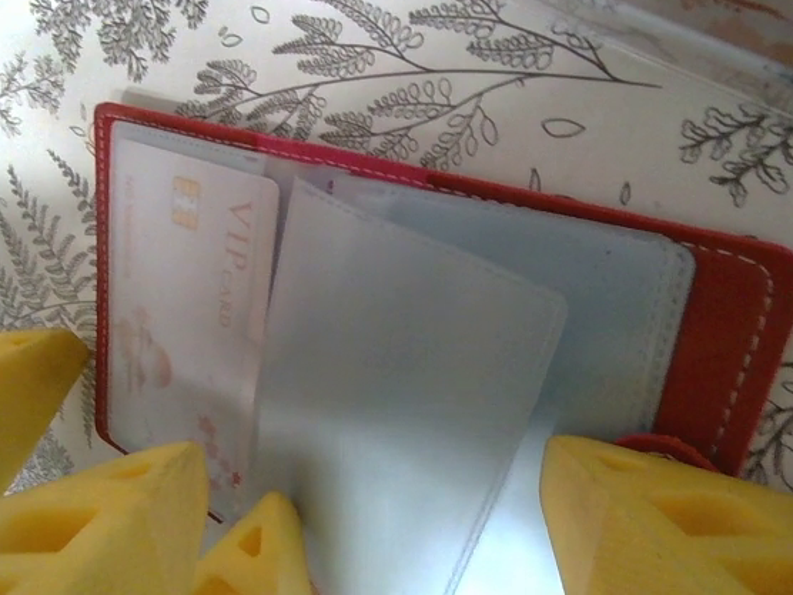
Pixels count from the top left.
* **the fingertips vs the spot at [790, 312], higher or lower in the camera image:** lower
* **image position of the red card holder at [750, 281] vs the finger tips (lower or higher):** higher
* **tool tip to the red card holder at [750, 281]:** 2.5 inches
